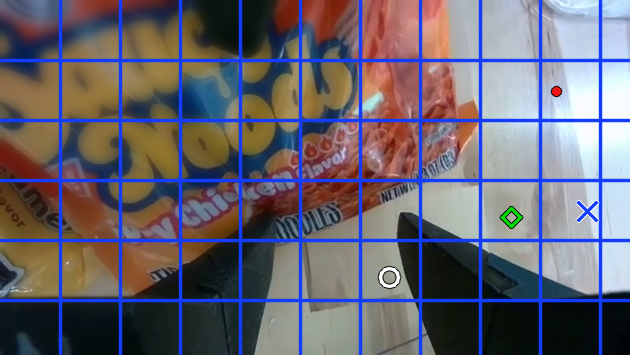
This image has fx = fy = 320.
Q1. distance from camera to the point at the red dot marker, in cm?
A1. 15.2 centimetres

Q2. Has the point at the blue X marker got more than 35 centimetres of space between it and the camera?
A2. no

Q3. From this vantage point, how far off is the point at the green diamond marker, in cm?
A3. 15.0 centimetres

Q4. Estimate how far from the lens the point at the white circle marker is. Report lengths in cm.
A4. 14.1 centimetres

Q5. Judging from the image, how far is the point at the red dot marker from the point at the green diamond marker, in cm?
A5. 6.4 centimetres

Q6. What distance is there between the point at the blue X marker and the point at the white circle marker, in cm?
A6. 10.6 centimetres

